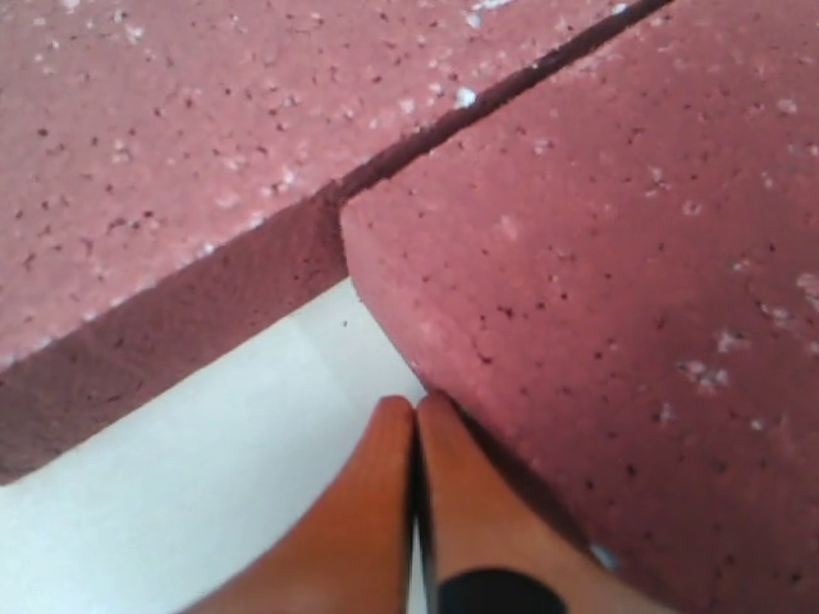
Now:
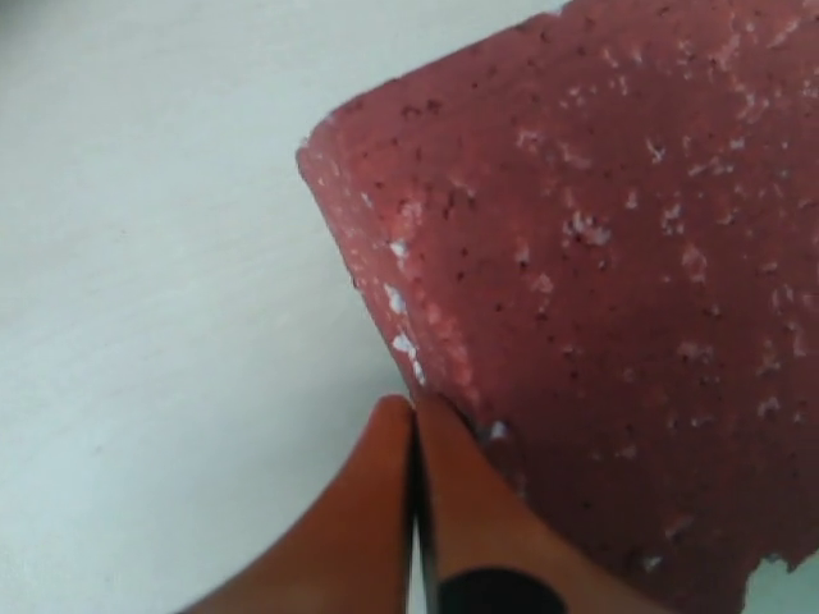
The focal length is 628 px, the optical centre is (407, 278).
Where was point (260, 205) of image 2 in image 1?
out of view
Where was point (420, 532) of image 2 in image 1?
on the gripper
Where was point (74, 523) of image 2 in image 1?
out of view
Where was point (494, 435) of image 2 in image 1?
moved
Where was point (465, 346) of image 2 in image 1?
moved
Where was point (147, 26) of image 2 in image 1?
out of view
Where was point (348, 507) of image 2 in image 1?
on the gripper
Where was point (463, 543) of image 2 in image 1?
on the gripper
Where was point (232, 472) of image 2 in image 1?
out of view
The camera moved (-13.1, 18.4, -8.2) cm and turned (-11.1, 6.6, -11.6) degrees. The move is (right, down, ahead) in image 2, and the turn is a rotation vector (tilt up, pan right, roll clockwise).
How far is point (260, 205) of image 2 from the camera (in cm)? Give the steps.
Match in image 1: out of view, so can't triangulate
Estimated depth ≈ 17.5 cm
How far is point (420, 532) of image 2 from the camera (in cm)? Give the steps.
Match in image 1: it moves with the camera, so can't triangulate
Estimated depth ≈ 10.4 cm
